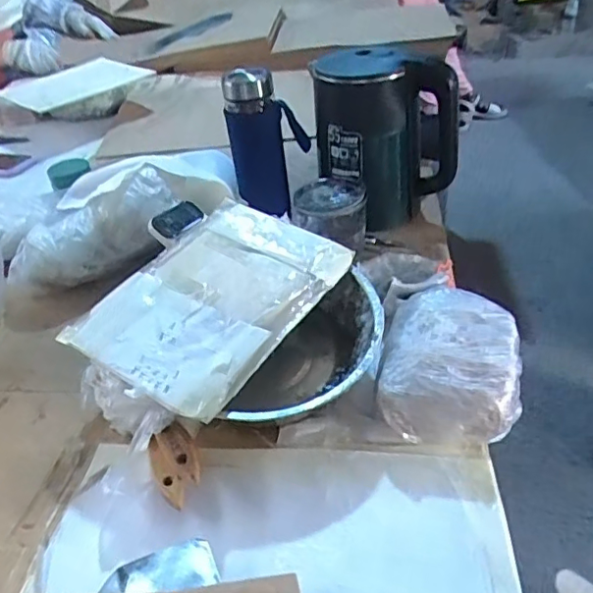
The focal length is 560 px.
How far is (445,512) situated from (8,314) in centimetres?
61.6

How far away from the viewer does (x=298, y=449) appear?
0.503m

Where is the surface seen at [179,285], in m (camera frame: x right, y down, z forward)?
(-0.116, -0.011, 0.554)

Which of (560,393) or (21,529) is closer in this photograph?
(21,529)

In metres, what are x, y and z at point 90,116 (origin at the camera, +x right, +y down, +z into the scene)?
(-0.469, -0.411, 1.276)

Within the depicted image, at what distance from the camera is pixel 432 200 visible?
0.722 metres

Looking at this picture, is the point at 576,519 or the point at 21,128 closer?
the point at 576,519

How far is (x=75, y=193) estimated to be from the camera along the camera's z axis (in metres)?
0.779

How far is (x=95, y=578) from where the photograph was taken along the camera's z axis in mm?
441

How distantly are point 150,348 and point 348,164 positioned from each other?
0.379 metres

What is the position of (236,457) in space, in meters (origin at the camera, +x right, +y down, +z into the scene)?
(-0.055, 0.146, 0.508)

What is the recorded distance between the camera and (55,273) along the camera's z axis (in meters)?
0.709

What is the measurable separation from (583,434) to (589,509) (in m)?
0.283

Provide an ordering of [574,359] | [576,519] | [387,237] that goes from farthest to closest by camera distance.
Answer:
1. [574,359]
2. [576,519]
3. [387,237]

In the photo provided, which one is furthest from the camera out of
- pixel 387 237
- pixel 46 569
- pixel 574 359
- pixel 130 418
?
pixel 574 359

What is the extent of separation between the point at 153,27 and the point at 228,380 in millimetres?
2206

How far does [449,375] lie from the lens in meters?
0.473

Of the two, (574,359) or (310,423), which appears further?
(574,359)

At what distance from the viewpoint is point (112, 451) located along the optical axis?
0.524m

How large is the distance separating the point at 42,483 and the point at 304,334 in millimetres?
285

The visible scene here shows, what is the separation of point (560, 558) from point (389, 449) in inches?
29.85

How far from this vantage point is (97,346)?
50.6cm

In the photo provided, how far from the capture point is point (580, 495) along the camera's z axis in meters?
1.086
